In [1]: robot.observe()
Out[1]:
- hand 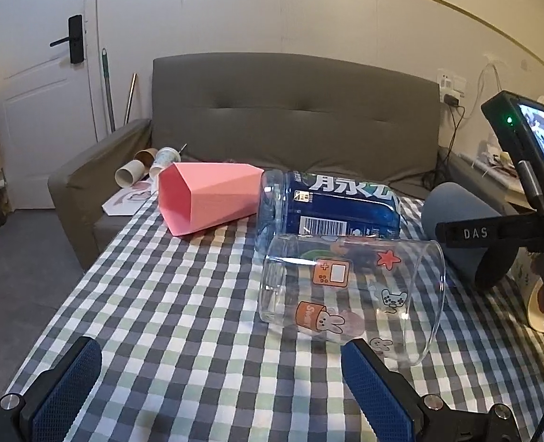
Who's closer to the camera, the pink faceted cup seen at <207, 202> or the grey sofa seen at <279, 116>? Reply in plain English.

Of the pink faceted cup seen at <207, 202> and the grey sofa seen at <279, 116>, the camera is closer to the pink faceted cup.

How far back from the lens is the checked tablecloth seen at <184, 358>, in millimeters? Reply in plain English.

The distance from the camera to the checked tablecloth seen at <184, 358> is 146 millimetres.

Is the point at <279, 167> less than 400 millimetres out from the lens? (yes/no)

no

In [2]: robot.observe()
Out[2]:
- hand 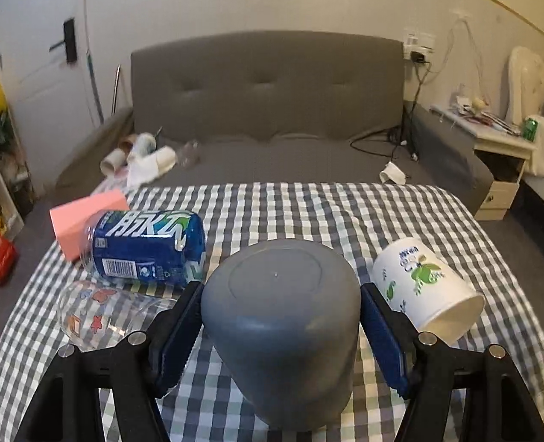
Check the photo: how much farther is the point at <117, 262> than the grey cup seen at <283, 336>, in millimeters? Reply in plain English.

Measured from the camera, the point at <117, 262> sits behind the grey cup seen at <283, 336> by 114 millimetres.

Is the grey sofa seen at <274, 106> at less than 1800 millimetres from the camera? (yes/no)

yes

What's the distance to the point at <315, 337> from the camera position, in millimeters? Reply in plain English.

The scene depth at the point at <315, 337> is 78 millimetres.

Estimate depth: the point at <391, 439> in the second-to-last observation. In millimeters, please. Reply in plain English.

The distance from the camera to the point at <391, 439> in the second-to-last observation is 62 millimetres.

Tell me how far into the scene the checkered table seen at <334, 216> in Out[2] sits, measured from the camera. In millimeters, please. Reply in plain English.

Measured from the camera, the checkered table seen at <334, 216> in Out[2] is 294 millimetres away.

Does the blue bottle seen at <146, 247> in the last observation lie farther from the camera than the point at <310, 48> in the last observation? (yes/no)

no

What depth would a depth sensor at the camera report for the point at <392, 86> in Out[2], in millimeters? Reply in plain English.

The point at <392, 86> in Out[2] is at a depth of 901 millimetres.

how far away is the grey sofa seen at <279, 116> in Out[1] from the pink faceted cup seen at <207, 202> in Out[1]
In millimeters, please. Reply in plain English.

The segment joining the pink faceted cup seen at <207, 202> in Out[1] and the grey sofa seen at <279, 116> in Out[1] has a length of 901 millimetres.

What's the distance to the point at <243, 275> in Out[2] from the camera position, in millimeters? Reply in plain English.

The picture puts the point at <243, 275> in Out[2] at a depth of 103 millimetres.

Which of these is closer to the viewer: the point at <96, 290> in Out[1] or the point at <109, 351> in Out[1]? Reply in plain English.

Looking at the point at <96, 290> in Out[1] and the point at <109, 351> in Out[1], what sits nearer the lens is the point at <109, 351> in Out[1].

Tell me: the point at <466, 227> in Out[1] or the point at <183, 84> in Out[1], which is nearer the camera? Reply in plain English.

Out of the point at <466, 227> in Out[1] and the point at <183, 84> in Out[1], closest to the camera is the point at <466, 227> in Out[1].

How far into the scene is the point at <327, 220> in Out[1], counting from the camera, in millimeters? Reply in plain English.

The camera's distance to the point at <327, 220> in Out[1] comes out to 208 millimetres.

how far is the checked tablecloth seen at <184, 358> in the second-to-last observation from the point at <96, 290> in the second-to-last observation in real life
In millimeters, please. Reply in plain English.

Straight-line distance, the point at <96, 290> in the second-to-last observation to the checked tablecloth seen at <184, 358> in the second-to-last observation: 95 millimetres.

